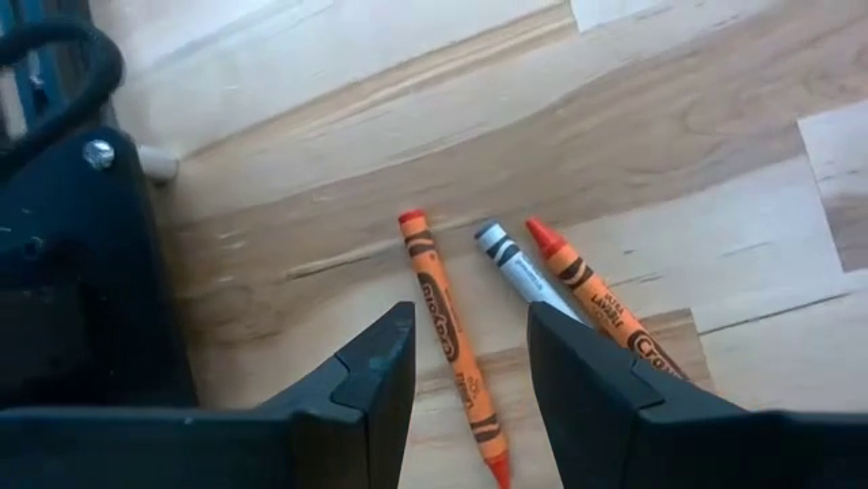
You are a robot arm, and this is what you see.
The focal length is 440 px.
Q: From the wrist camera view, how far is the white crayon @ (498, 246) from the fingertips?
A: ~34 mm
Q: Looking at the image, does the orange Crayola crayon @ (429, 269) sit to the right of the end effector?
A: no
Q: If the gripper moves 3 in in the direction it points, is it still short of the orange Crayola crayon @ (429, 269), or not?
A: no
